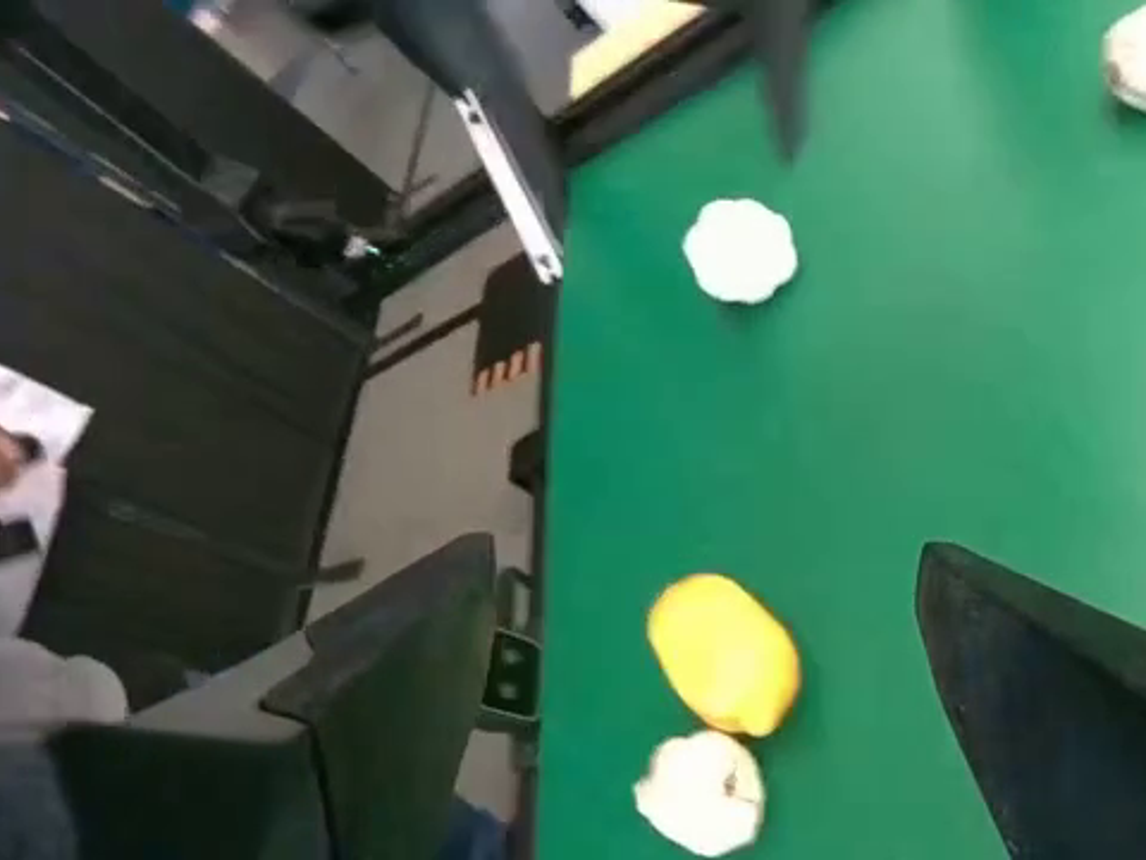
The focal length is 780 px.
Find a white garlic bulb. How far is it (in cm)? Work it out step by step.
Location: (700, 796)
Endpoints: (652, 761), (760, 822)
Span in the image = √((760 - 652)² + (822 - 761)²) = 124 px
Physical span ≈ 4.7 cm
Depth = focal length × physical span / span in the image = 780 × 4.7 / 124 = 29.6 cm
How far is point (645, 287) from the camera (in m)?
0.517
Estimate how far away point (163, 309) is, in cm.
210.2
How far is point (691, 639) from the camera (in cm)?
31.4
